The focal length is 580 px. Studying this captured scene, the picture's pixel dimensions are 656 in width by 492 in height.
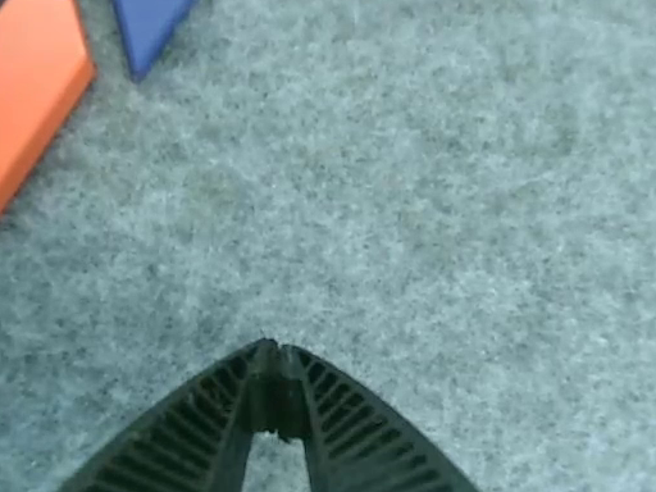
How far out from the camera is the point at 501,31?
0.160 metres

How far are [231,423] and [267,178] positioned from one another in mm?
67

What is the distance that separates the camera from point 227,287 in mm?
139

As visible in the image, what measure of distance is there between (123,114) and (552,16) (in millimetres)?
119

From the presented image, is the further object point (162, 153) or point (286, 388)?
point (162, 153)

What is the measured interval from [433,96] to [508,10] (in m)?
0.035

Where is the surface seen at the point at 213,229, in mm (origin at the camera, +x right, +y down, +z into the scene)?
(-28, -4, 142)

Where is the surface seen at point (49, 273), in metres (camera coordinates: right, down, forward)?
(-0.066, 0.007, 0.136)

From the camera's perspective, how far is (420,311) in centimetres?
14.4

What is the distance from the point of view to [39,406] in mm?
129

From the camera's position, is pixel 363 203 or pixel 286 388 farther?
pixel 363 203

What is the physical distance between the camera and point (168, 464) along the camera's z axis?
0.291ft

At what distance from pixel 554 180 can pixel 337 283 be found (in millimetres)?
63

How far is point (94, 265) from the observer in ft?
0.449

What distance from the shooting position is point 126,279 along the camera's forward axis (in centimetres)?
13.7

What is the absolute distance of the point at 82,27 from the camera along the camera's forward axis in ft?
0.470

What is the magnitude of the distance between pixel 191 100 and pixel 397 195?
0.191ft

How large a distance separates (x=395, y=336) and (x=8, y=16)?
0.122 metres

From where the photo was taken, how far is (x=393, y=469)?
0.293 feet

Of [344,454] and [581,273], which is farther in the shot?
[581,273]

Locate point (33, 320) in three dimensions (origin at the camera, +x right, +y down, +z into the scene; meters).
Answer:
(-0.068, 0.017, 0.133)
